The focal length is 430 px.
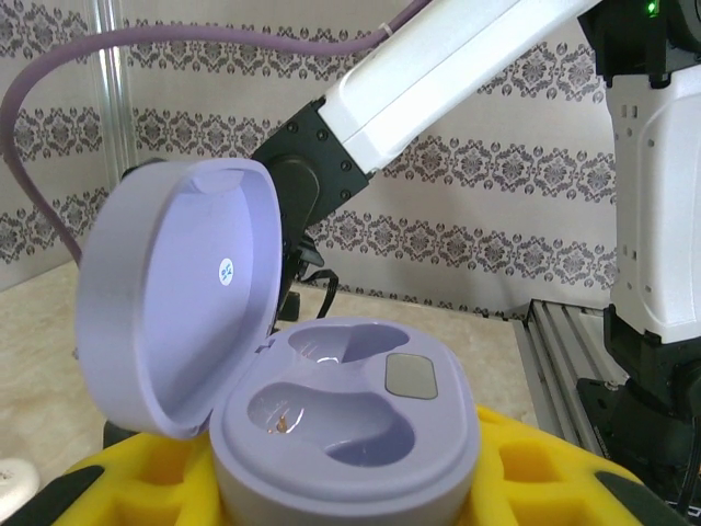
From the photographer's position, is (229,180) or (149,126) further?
(149,126)

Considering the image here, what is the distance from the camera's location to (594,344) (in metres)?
0.577

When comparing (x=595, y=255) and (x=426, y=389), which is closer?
(x=426, y=389)

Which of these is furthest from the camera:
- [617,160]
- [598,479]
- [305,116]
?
[617,160]

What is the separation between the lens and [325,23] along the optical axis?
618 mm

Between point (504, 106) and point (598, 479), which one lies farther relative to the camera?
point (504, 106)

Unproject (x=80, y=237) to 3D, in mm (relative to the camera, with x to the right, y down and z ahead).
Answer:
(-442, -49, 719)

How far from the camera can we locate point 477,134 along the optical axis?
24.59 inches

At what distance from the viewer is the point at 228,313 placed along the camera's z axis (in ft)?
0.299

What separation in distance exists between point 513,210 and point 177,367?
2.143 feet

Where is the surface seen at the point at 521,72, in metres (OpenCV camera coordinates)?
(0.244, -0.264, 0.584)

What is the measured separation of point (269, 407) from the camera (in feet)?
0.226

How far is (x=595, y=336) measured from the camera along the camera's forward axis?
23.46 inches

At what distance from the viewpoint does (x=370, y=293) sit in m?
0.756

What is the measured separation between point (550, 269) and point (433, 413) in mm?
677

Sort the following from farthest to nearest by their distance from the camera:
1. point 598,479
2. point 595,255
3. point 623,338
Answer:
point 595,255 > point 623,338 > point 598,479

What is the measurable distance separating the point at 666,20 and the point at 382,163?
6.67 inches

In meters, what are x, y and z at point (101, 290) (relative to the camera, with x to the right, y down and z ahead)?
(-0.029, 0.003, 0.051)

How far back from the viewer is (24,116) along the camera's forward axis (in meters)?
0.593

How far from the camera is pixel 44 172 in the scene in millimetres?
635

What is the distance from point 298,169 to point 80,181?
2.029ft

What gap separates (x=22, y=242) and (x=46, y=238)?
39mm

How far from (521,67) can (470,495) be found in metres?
0.645
